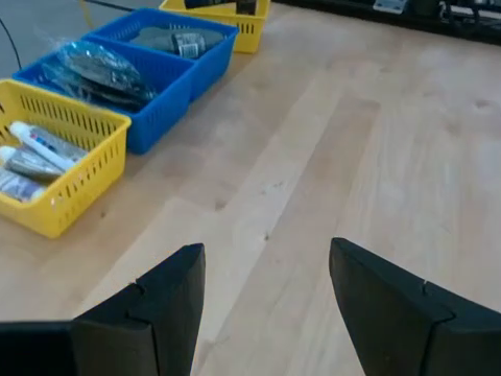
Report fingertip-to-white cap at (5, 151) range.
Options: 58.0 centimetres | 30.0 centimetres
30.0 centimetres
